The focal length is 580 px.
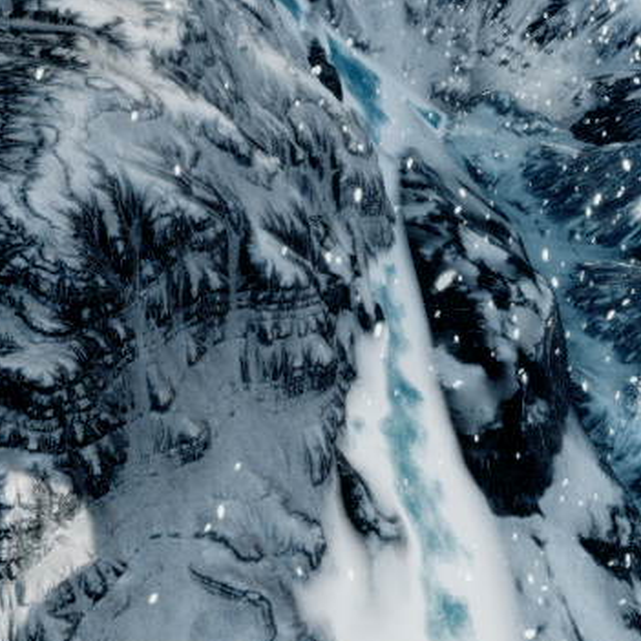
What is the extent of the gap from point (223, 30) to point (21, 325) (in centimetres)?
546

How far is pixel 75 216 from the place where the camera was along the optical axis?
437cm

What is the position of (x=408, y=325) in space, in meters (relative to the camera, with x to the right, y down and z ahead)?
(1.45, 0.13, 9.40)

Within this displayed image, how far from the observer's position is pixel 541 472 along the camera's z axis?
8607 mm

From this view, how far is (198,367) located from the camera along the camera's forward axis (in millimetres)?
5312

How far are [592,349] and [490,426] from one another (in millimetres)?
5389

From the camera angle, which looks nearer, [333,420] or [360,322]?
[333,420]

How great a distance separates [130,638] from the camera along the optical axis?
13.9 feet

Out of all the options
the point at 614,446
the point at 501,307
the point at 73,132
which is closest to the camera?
the point at 73,132

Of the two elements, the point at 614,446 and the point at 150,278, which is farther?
the point at 614,446

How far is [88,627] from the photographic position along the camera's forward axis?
4096mm

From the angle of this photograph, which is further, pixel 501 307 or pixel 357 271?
pixel 501 307

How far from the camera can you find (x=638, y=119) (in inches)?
579

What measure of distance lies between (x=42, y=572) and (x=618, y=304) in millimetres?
12448

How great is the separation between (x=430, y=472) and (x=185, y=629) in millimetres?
4274

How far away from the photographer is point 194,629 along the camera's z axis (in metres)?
4.52

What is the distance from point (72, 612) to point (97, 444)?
45.2 inches

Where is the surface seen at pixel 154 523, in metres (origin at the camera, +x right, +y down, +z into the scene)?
(-1.28, 1.61, 4.65)

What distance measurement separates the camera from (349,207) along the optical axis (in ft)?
30.3

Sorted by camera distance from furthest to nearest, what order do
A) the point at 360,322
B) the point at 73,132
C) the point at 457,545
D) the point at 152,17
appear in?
the point at 360,322
the point at 457,545
the point at 152,17
the point at 73,132

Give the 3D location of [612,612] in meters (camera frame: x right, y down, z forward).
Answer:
(4.54, 4.55, 8.00)

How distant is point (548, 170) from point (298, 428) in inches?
460

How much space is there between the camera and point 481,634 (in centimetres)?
670
